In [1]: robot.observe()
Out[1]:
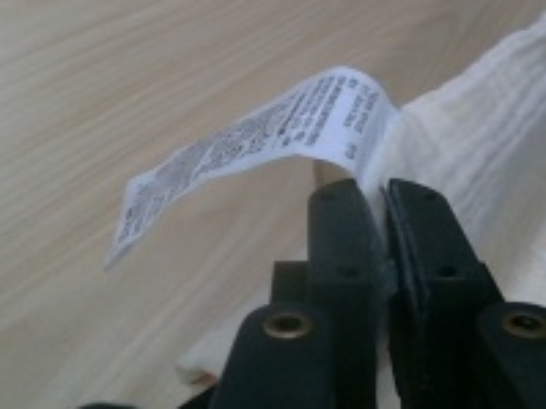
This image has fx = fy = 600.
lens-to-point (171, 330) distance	8.3 inches
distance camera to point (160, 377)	7.9 inches
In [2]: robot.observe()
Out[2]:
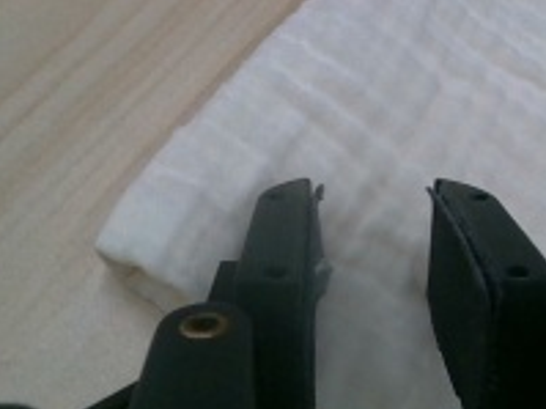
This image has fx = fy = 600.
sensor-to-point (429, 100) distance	5.4 inches
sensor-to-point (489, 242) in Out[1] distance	10.2 inches
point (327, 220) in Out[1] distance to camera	3.6 inches
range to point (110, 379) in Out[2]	4.1 inches
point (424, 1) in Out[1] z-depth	15.6 inches
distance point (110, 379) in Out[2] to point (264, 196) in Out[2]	1.6 inches
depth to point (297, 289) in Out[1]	3.4 inches
